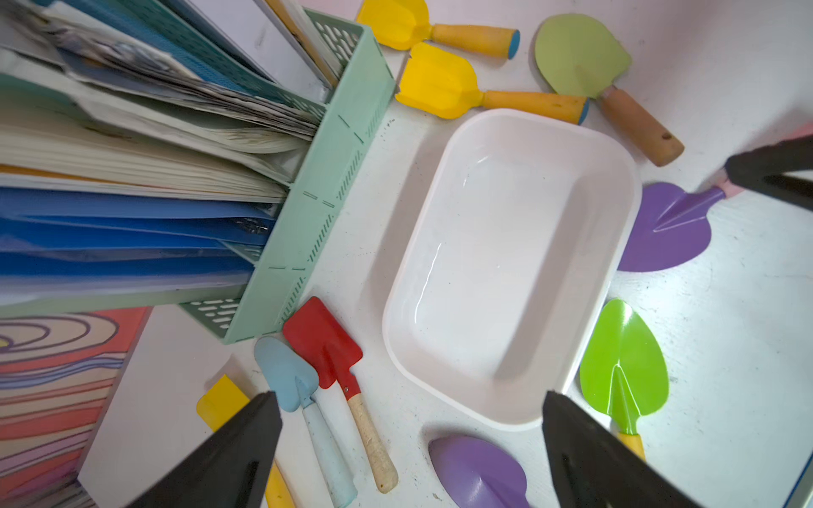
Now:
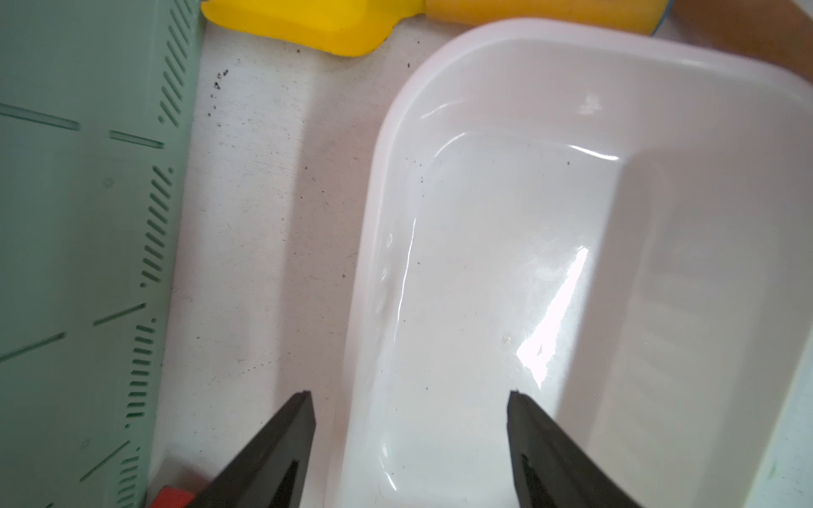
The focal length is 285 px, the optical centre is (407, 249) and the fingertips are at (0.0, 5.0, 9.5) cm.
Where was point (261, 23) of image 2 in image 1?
[414, 102]
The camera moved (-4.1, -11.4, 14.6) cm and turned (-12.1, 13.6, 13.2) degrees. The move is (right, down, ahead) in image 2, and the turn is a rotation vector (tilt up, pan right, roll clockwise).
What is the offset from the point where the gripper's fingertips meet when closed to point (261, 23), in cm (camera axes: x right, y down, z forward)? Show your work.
In image 1: (414, 102)
Lens distortion: small, but non-square pixels can throw off triangulation
Depth by eye ≈ 14.1 cm
Right of the camera ≈ -7.3 cm
Down from the camera ≈ -10.5 cm
From the fingertips = (right, down, depth) - fingertips = (-7.3, -10.5, 14.1) - (0.0, 5.0, 9.5) = (-7.3, -15.5, 4.6) cm
Would closing now pinch that exact spot? no
